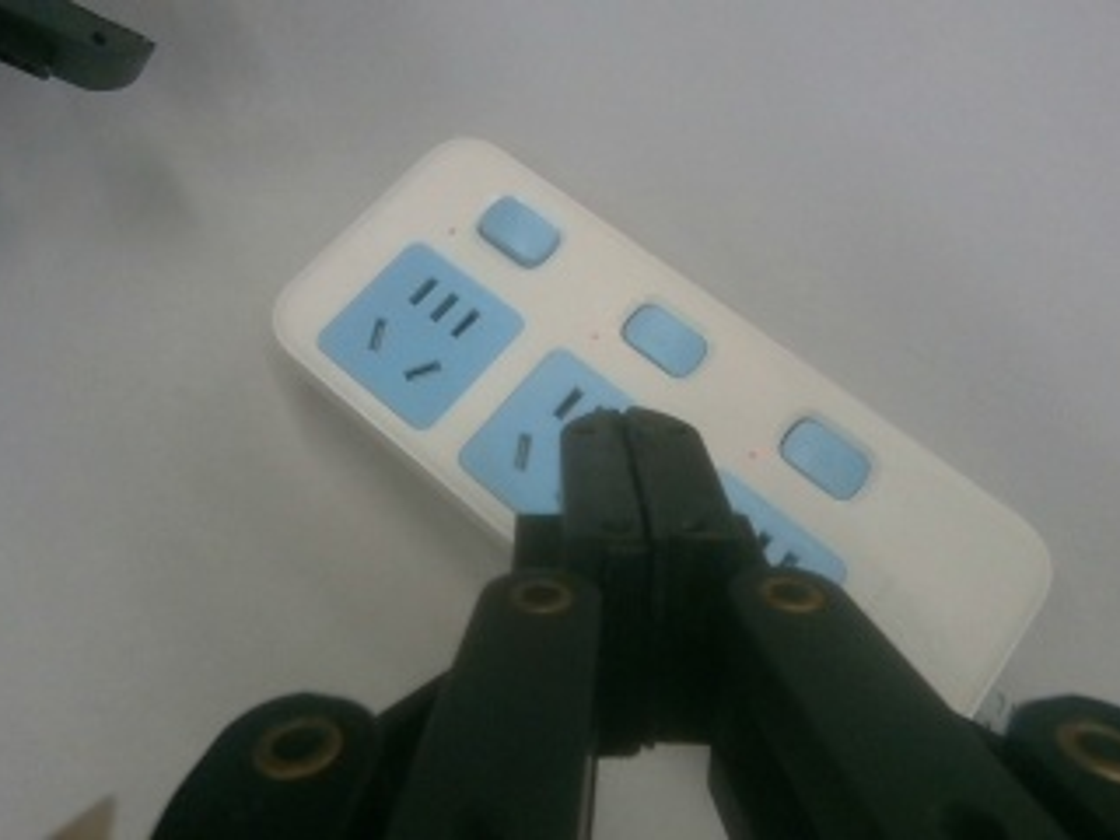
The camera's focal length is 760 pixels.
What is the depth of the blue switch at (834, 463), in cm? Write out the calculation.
Physical span: about 1.8 cm
Endpoints: (793, 431), (862, 485)
Span in pixels = sqrt((862 - 793)^2 + (485 - 431)^2) = 88 px
Depth = focal length * physical span / span in pixels = 760 * 1.8 / 88 = 15.5 cm
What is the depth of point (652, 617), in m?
0.081
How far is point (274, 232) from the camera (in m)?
0.208
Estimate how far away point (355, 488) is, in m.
0.186
